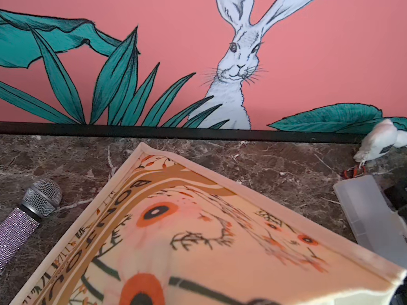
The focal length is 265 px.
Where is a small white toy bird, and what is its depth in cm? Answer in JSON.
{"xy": [382, 144], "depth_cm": 50.0}
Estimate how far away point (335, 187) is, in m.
0.512
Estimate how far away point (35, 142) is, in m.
0.474
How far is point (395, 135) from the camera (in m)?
0.498
